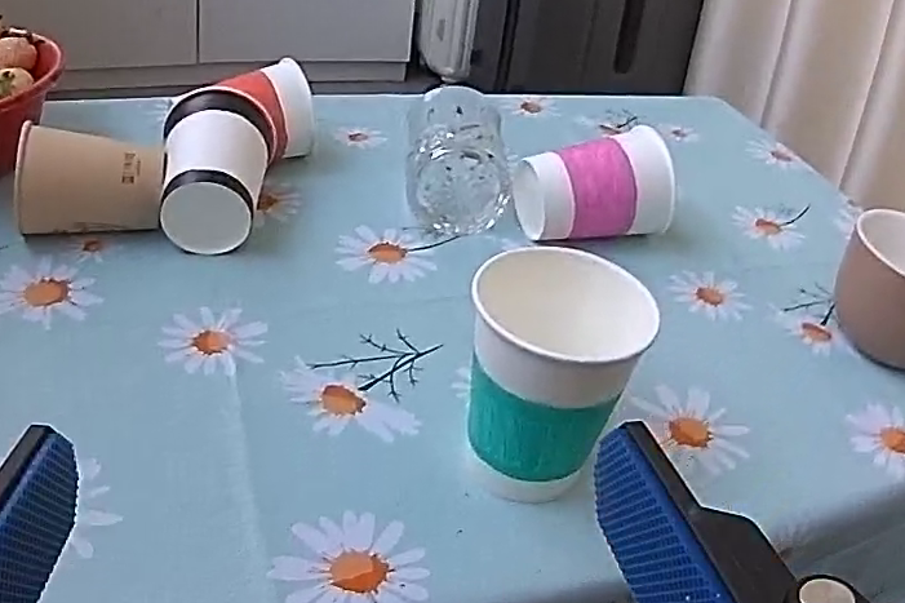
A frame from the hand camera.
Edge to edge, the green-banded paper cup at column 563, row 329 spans 60 mm.
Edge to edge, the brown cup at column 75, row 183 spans 58 mm.
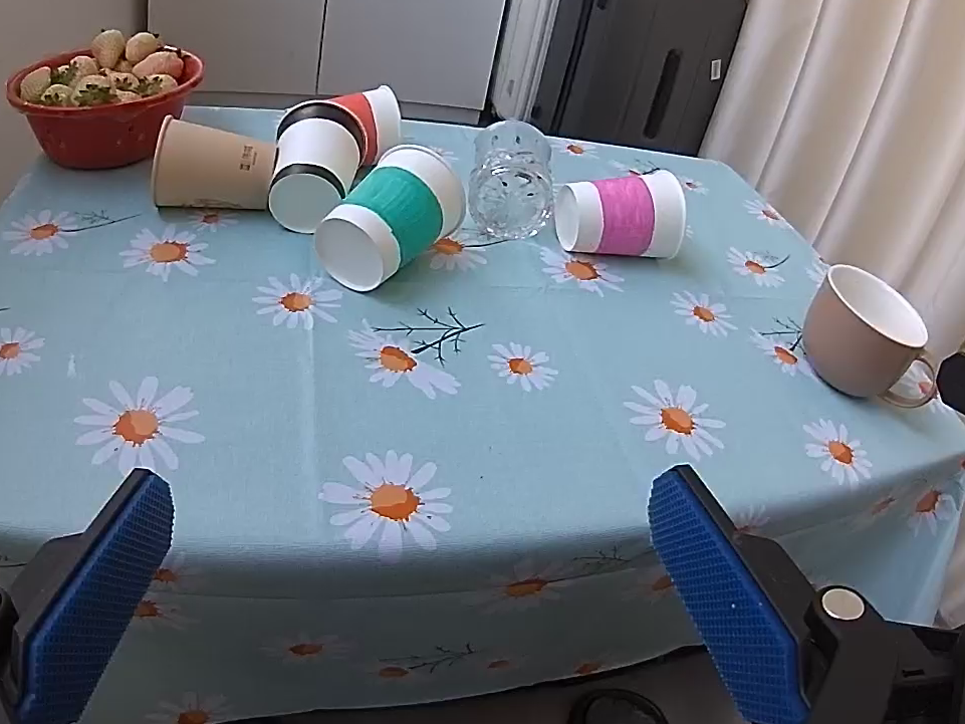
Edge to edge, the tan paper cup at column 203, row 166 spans 59 mm.
